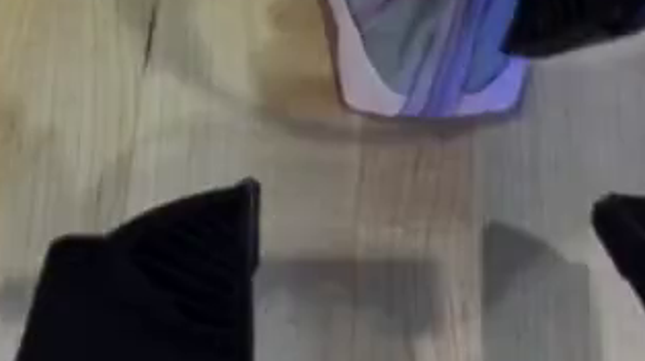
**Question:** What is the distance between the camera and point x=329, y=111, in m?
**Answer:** 0.306

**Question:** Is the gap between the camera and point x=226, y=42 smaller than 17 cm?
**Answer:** no

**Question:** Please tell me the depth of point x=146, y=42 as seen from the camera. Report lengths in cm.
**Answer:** 30.6

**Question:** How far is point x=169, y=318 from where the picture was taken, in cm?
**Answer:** 13.7

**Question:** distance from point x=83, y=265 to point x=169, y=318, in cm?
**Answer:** 2.5

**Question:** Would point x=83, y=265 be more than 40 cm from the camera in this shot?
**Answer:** no

